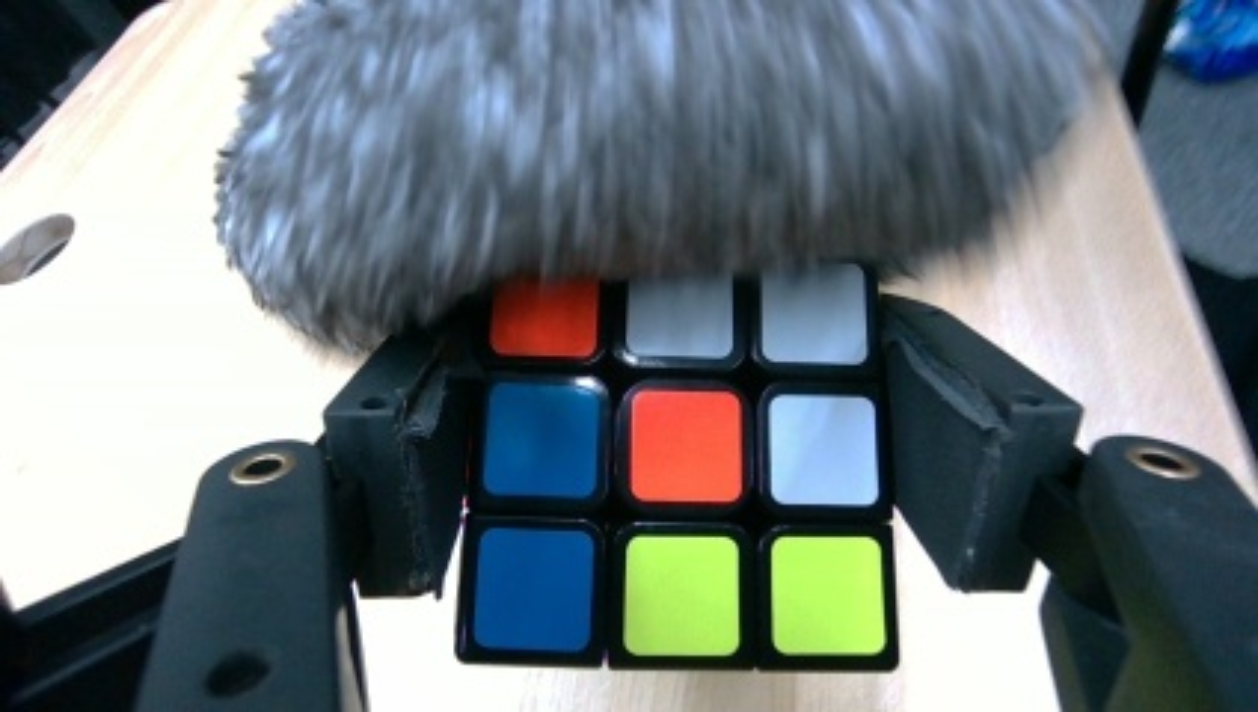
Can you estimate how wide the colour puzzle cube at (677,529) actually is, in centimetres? I'd put it at 5.7 centimetres.
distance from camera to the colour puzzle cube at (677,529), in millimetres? About 86 millimetres from the camera.
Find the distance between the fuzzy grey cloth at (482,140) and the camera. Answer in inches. Roughly 3.3 inches.
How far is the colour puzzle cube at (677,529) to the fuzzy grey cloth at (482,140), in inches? Straight line: 2.3 inches.
